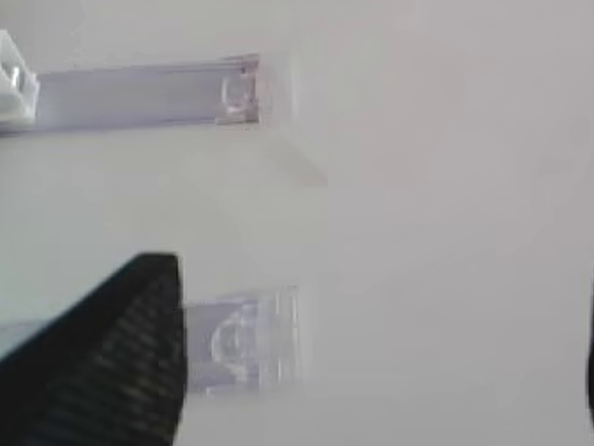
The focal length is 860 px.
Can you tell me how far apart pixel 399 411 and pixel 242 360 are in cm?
6.3

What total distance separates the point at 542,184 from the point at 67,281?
202 millimetres

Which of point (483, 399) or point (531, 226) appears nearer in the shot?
point (483, 399)

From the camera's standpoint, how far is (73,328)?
100 millimetres

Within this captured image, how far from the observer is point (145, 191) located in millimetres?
384

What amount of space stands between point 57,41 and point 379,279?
20.4 cm

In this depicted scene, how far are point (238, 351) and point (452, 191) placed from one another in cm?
11.2

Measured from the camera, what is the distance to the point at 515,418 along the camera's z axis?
0.321 meters

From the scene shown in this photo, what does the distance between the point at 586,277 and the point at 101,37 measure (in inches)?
10.14

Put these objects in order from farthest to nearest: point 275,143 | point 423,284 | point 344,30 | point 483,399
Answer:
point 344,30 → point 275,143 → point 423,284 → point 483,399

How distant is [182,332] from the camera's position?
0.126 meters

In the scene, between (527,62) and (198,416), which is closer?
(198,416)

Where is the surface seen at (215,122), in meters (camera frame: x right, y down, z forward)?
(-0.037, -0.046, 0.400)

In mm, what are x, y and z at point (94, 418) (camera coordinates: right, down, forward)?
(-20, 20, 94)

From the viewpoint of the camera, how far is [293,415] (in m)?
0.329

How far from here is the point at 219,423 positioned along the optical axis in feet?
1.082

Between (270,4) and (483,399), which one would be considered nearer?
(483,399)

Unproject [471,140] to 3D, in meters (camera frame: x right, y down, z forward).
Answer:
(0.079, -0.037, 0.384)

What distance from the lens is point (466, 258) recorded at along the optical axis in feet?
1.163

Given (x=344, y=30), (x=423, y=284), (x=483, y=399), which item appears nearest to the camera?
(x=483, y=399)

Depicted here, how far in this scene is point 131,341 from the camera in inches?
4.08

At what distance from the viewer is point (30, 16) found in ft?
1.450

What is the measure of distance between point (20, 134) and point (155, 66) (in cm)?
6.8
